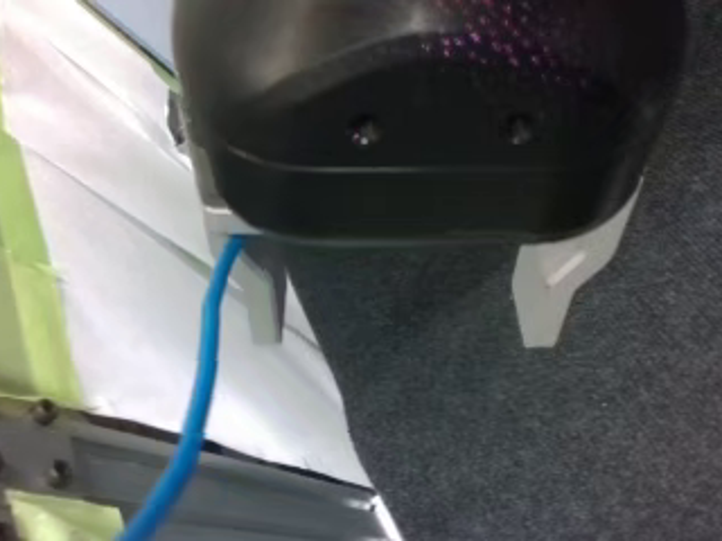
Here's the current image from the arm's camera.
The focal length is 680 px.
Is the spot at (436, 289) nearer to the camera than the spot at (508, 411), or the other way round? -> the spot at (508, 411)
Does the spot at (30, 278) appear deeper in the image than the spot at (68, 506)? Yes or no? -> yes
the depth at the spot at (59, 424)? [cm] Don't use digits. -> twenty-eight centimetres
Tell me the distance from the viewpoint to the spot at (127, 332). [cm] Don't use digits. -> thirty-eight centimetres
Estimate depth: the spot at (224, 458). [cm] Don't use digits. -> thirty-eight centimetres
What's the spatial distance between the spot at (68, 506) and the spot at (30, 278)? [cm] Don't use digits. -> thirteen centimetres
How far is the spot at (127, 332) located from the spot at (436, 289)? [cm] Don't use digits. -> thirty-one centimetres
